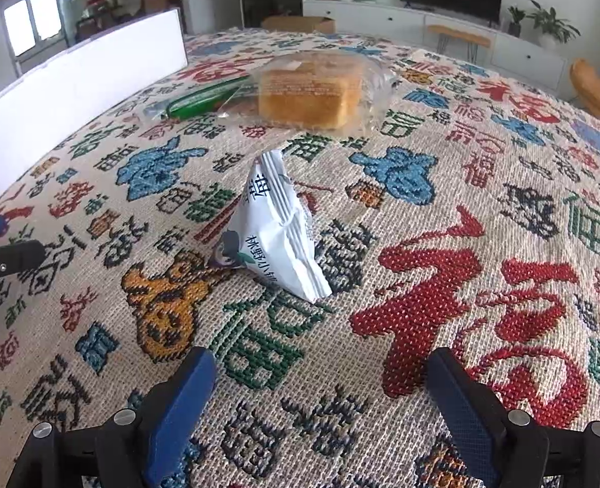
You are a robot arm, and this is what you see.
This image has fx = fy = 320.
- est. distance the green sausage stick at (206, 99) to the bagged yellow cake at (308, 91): 11 cm
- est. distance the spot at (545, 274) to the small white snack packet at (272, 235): 14 cm
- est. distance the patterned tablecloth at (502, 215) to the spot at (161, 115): 31 cm
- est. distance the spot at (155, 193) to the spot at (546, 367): 24 cm
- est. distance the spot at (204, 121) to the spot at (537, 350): 30 cm
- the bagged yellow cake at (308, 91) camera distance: 20 cm
